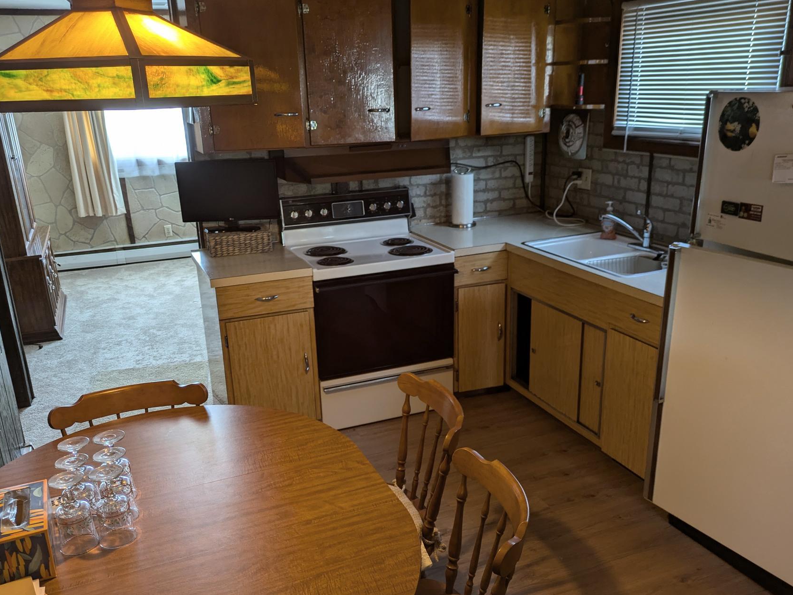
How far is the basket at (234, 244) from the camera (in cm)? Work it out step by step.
Endpoints: (206, 243), (272, 241)
True span ~ 36.0 cm
Span in pixels = sqrt((272 - 206)**2 + (243 - 241)**2) = 66 px
Focal length ~ 700 px
Distance = focal length * true span / span in pixels = 700 * 36.0 / 66 = 381.8 cm
